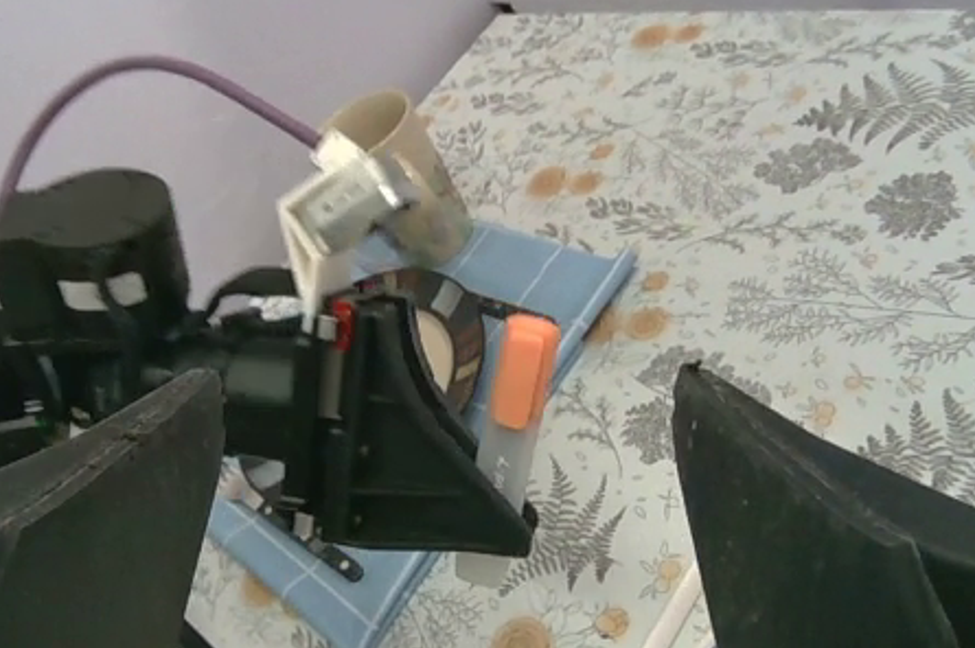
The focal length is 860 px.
What lateral correction lines the TCP up with the pale white plastic marker pen at (671, 620), in centimetres? Reply in plain English.
=> It's 11.8 centimeters right.
Compute the distance along the gripper's forward axis from the finger tips to the pale white plastic marker pen at (671, 620). Use centimetres. Reply in plain English.
=> Roughly 7.8 centimeters ahead of the tips.
